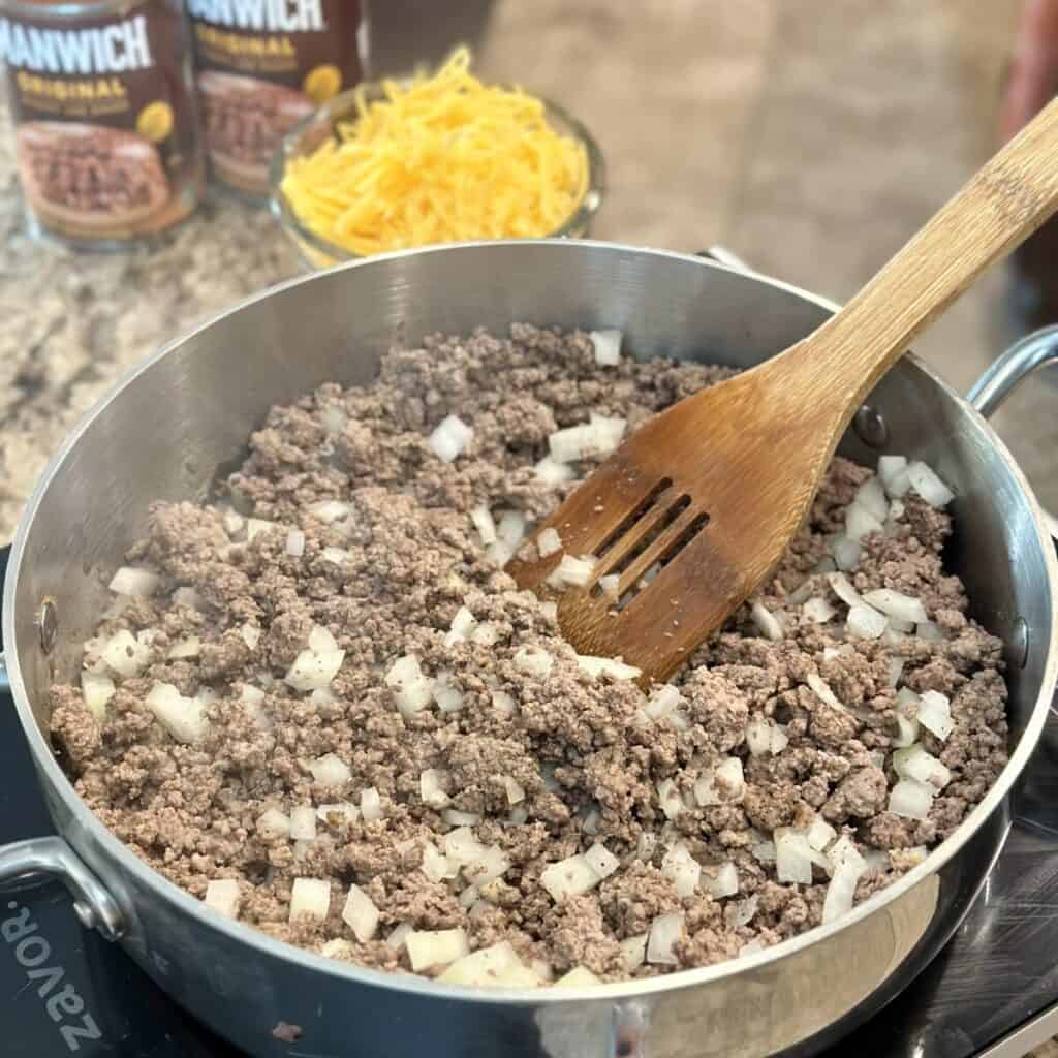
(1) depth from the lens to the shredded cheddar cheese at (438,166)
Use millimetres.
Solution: approx. 754 mm
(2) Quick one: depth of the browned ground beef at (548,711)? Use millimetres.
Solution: approx. 563 mm
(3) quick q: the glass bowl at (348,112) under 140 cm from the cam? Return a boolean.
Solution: true
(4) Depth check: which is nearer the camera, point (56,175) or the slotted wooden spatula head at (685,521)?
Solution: the slotted wooden spatula head at (685,521)
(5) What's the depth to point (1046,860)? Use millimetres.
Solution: approx. 571 mm
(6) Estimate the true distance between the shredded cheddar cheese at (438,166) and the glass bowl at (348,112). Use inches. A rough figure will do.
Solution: approx. 2 in
